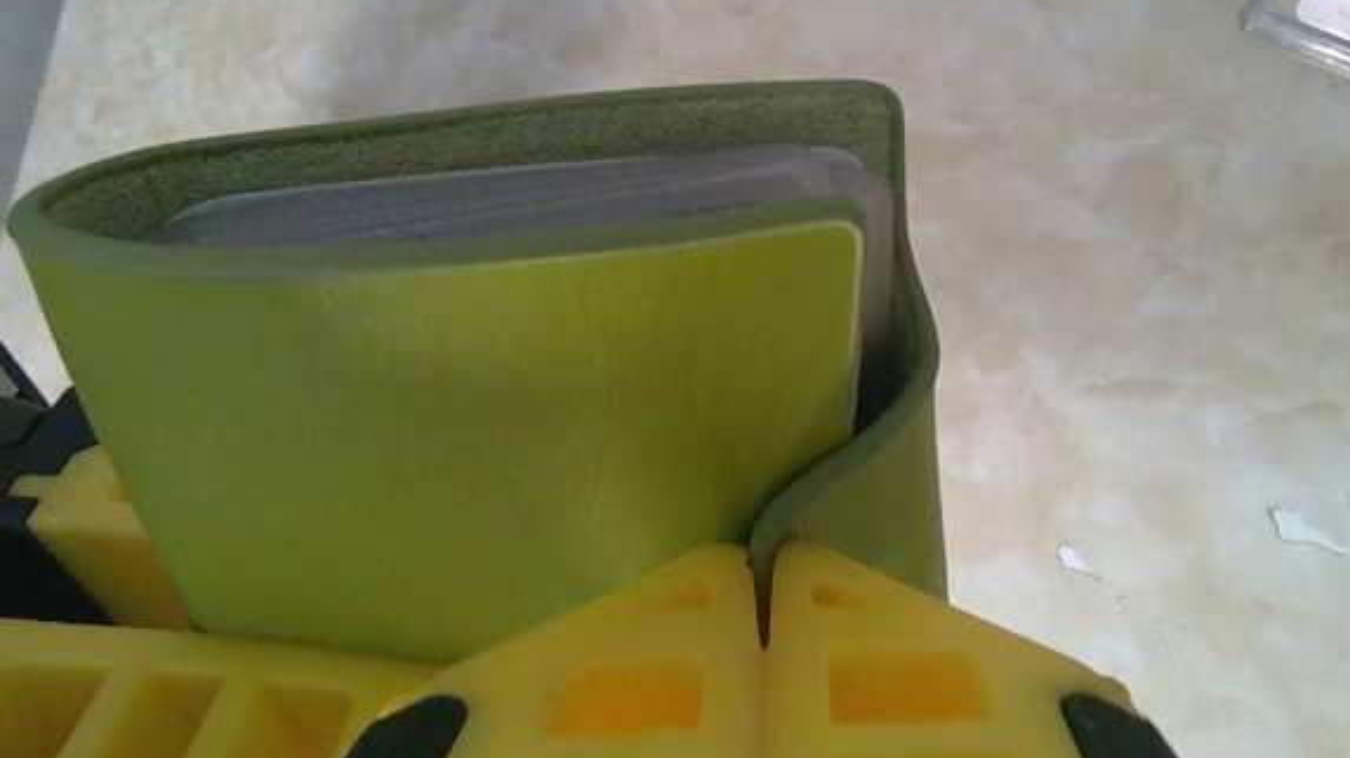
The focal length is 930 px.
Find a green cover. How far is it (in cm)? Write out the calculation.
Location: (347, 483)
Edge pixels: (98, 427), (933, 327)
Span in pixels = √((933 − 98)² + (427 − 327)²) = 841 px
True span ≈ 8.1 cm
Distance = focal length × true span ÷ span in pixels = 930 × 8.1 ÷ 841 = 9.0 cm
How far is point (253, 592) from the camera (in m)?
0.095
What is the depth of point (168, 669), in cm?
9.6
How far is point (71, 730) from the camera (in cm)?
9.5
